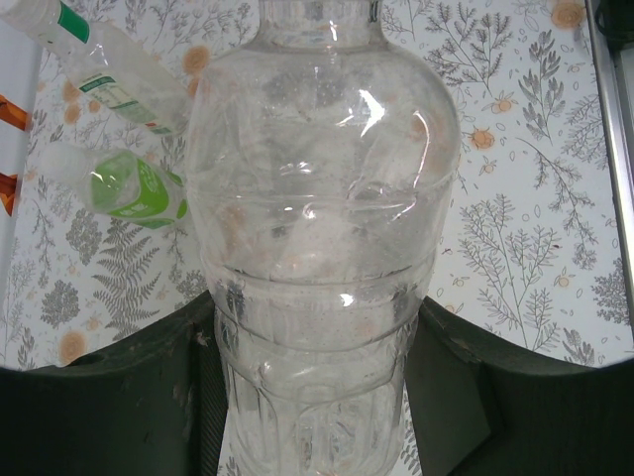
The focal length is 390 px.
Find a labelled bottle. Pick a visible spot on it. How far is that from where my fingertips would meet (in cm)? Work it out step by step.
Where the fingertips would meet: pixel (316, 287), depth ≈ 14.9 cm
Labelled bottle: pixel (104, 63), depth ≈ 35.9 cm
Forward = object depth − fingertip depth = 35.9 − 14.9 = 21.0 cm
Right of the fingertips ≈ -19.6 cm
Down from the fingertips ≈ -18.2 cm
Straight-line distance = √(forward² + right² + down²) = √(21.0² + (-19.6)² + (-18.2)²) = 34.0 cm
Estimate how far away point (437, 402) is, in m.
0.093
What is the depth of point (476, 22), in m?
0.391
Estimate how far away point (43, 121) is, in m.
0.556
